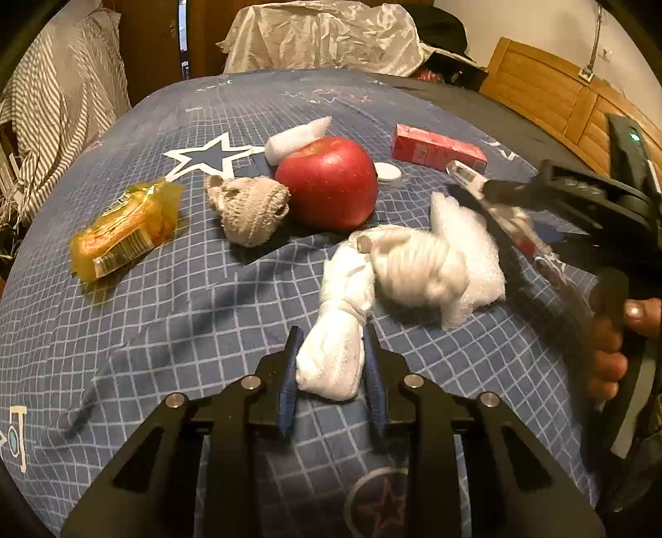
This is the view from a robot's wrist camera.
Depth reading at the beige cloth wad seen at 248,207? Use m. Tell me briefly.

Approximately 0.145 m.

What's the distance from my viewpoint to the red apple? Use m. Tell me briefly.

Around 0.163 m.

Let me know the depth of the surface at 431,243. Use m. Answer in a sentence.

Its depth is about 0.129 m.

